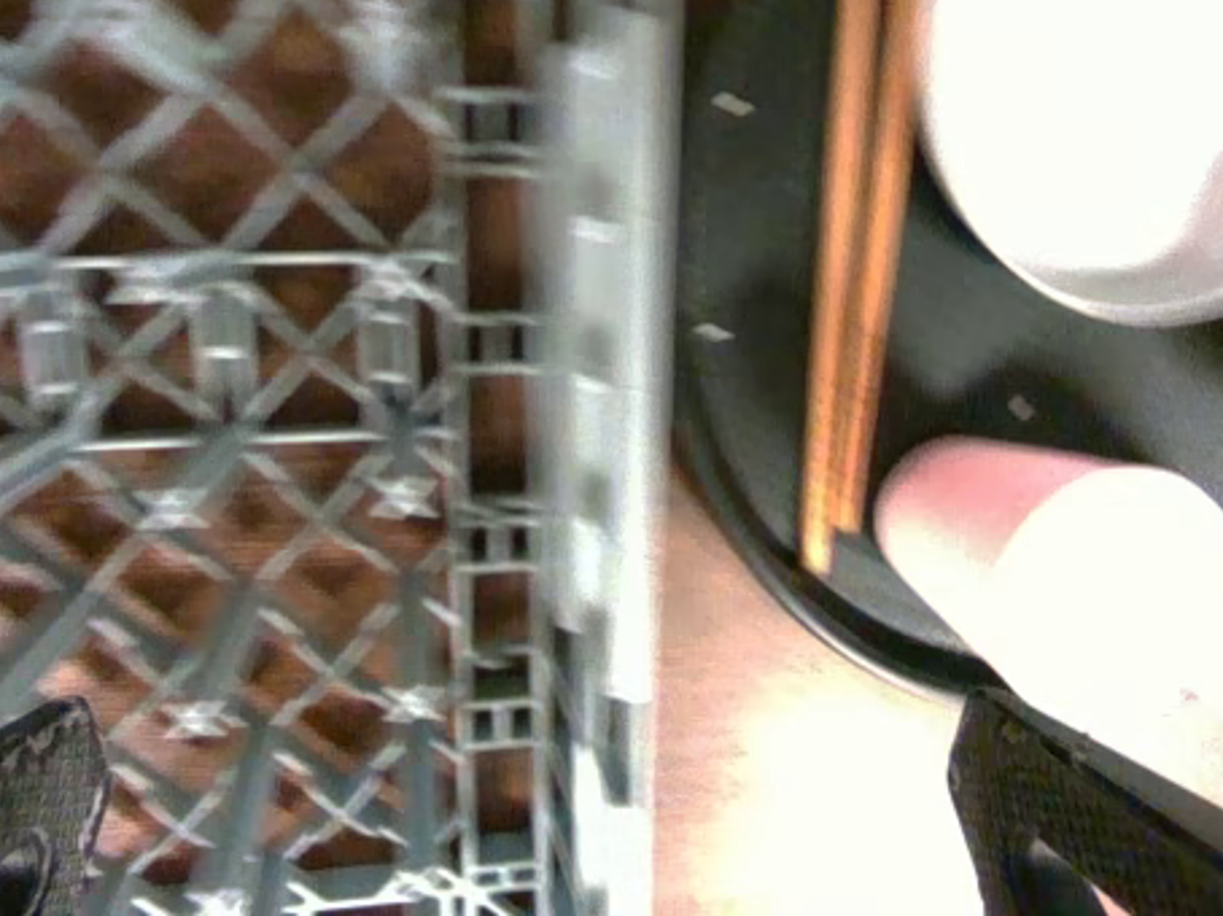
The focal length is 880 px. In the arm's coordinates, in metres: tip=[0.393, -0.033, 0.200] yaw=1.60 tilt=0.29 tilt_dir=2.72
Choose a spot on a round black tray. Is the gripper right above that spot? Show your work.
Round black tray: at (1014, 373)
Where the gripper would land: (454, 421)
Error right in the image ≈ 0.206 m
Error up in the image ≈ 0.014 m
Image right, in the arm's axes = (cos(yaw), sin(yaw)) = (cos(1.60), sin(1.60)) = (-0.029, 1.000)
Image up, in the arm's axes = (-sin(yaw), cos(yaw)) = (-1.000, -0.029)
Move = error right × image right + error up × image up = 0.206 × (-0.029, 1.000) + 0.014 × (-1.000, -0.029) = (-0.020, 0.206) m
New position = tip + move = (0.393, -0.033) + (-0.020, 0.206) = (0.373, 0.173) m
Distance to move = √((-0.020)² + 0.206²) = 0.207 m
Lined up (within 0.02 m)? 0.207 ≥ 0.02, so no
